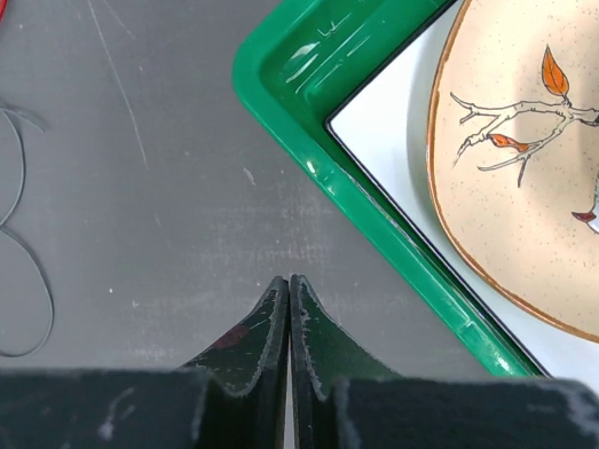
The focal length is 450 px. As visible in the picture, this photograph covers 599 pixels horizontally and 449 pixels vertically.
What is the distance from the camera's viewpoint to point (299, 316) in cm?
10.4

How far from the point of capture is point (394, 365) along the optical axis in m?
0.250

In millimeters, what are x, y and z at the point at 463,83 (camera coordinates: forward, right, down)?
(194, 71, -62)

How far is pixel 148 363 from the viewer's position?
0.897 feet

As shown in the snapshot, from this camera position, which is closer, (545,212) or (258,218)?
(545,212)

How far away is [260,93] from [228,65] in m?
0.075

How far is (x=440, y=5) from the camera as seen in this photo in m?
0.220

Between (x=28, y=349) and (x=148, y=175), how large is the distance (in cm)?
14.2

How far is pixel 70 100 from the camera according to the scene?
0.259 meters

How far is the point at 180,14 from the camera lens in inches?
9.54

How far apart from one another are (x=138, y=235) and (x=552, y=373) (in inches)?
9.22

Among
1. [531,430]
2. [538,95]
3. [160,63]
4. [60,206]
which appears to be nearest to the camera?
[531,430]

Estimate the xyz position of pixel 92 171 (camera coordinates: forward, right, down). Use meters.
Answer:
(0.262, -0.122, -0.031)

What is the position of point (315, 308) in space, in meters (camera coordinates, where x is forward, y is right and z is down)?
(0.111, 0.004, 0.021)

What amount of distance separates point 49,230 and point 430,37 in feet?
0.787

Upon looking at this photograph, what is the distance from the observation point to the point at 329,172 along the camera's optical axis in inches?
7.04

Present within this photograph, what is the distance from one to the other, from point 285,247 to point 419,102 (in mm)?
104

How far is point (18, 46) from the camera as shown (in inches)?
10.20

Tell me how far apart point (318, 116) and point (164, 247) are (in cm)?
11.7

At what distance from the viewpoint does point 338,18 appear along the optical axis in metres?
0.205

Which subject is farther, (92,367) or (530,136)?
(92,367)

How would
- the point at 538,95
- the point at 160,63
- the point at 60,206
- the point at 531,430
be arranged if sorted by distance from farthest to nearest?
the point at 60,206 → the point at 160,63 → the point at 538,95 → the point at 531,430

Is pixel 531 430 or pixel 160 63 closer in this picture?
pixel 531 430
